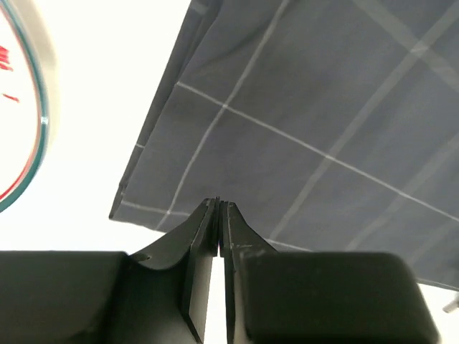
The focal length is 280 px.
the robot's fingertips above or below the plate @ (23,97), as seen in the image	below
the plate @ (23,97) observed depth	154 mm
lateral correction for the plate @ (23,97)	left
